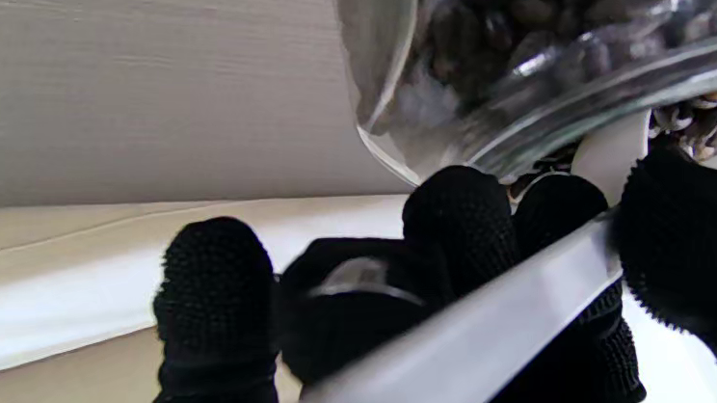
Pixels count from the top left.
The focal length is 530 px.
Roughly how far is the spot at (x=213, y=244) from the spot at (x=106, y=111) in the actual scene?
about 22.1 cm
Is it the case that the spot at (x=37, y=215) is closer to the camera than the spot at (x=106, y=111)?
nope
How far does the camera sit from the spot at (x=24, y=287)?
about 33.4 cm
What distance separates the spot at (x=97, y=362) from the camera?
about 33.2 cm
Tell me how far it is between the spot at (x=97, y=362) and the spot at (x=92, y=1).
about 20.8 cm
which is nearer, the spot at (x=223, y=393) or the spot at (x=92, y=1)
the spot at (x=223, y=393)
